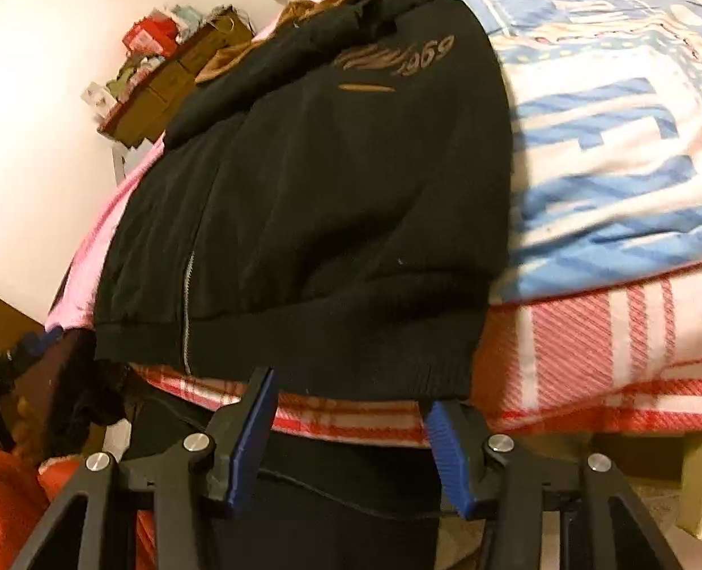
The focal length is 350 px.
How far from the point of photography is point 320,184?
0.549 ft

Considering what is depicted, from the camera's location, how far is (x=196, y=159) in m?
0.300

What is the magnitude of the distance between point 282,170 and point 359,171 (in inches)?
2.04

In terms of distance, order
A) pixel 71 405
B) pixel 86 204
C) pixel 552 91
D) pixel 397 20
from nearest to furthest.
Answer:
pixel 552 91 → pixel 397 20 → pixel 71 405 → pixel 86 204

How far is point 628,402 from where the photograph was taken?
100 millimetres

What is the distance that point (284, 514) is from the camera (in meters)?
0.171

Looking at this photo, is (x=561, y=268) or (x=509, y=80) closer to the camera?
(x=561, y=268)

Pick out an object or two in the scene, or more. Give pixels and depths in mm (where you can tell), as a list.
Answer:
- blue-and-white quilt (625, 121)
- jacket (332, 212): 158 mm

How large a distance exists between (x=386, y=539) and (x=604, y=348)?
0.153m

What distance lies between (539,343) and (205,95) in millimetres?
438

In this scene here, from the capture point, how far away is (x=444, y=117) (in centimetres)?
14.3

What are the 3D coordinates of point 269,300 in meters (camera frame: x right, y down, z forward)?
(-0.042, 0.008, 0.178)

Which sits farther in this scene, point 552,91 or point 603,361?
point 552,91

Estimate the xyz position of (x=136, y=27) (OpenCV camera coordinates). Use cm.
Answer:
(-136.5, -165.8, 144.7)

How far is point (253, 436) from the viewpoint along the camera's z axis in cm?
8.4

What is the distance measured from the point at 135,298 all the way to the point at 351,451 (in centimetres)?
22.5

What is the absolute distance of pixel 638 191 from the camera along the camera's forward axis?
0.305 ft

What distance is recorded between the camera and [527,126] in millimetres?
134
